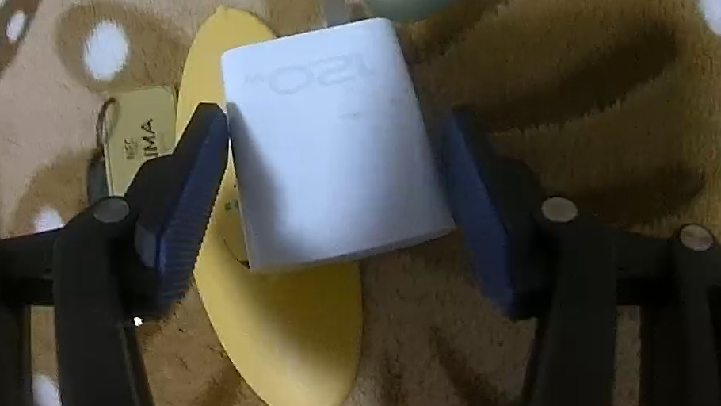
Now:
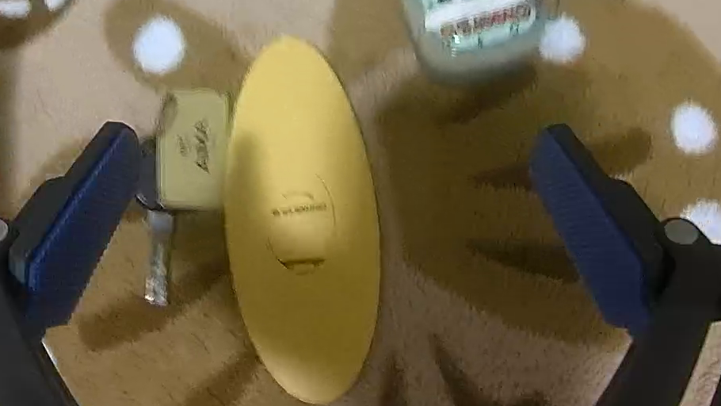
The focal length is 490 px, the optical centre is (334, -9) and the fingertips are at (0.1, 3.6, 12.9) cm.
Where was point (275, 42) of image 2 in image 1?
[210, 16]
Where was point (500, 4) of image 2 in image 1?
out of view
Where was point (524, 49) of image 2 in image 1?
out of view
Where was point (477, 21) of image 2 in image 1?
out of view
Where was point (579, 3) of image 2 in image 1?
out of view
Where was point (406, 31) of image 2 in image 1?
out of view
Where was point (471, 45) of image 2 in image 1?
out of view
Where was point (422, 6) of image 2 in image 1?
out of view
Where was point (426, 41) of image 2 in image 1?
out of view
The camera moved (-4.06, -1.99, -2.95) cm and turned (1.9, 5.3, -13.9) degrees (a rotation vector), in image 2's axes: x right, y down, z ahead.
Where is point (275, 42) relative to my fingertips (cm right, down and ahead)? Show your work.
Same point in image 1: (210, 16)
Lens distortion: small
With the camera's turn undone = (210, 16) rotated by (-1.9, -5.3, 13.9) degrees = (156, -4)
Shift in x = 156 - 275 = -119 px
Pixels from centre = 156 - 334 = -178 px
Depth = (focal length * move right - pixels from centre * move ahead) / shift = (490 * (-4.06) - (-178) * (-2.95)) / (-119) = (-1989.4 - 525.1) / (-119) = -2514.5 / (-119) = 21.1 cm
Right of the camera = (x - centre x) * depth / focal length = (275 - 334) * 21.1 / 490 = -2.5 cm
Down from the camera = (y - centre y) * depth / focal length = (42 - (-9)) * 21.1 / 490 = 2.2 cm
From the fingertips = (right, down, depth) - fingertips = (-2.5, 2.2, 21.1) - (0.1, 3.6, 12.9) = (-2.6, -1.4, 8.2) cm
Between the fingers? no
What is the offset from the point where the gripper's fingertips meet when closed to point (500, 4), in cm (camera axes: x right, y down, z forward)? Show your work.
Same point in image 1: out of view, so can't triangulate
Estimated depth ~ 18.0 cm
Right of the camera ~ 6.3 cm
Down from the camera ~ 0.5 cm
From the fingertips = (right, down, depth) - fingertips = (6.3, 0.5, 18.0) - (0.1, 3.6, 12.9) = (6.2, -3.1, 5.1) cm
Between the fingers? no
